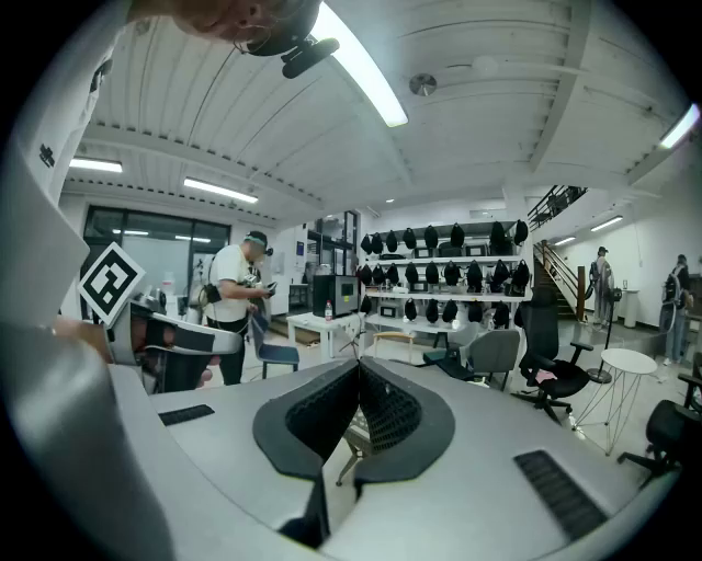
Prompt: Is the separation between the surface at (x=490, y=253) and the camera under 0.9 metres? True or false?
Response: False.

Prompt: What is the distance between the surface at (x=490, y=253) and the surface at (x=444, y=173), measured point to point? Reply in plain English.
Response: The surface at (x=490, y=253) and the surface at (x=444, y=173) sit about 1.51 metres from each other.

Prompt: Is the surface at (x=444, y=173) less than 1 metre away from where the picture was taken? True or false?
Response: False.

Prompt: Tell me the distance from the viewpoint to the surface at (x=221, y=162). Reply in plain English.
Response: The surface at (x=221, y=162) appears at a camera distance of 1.64 metres.

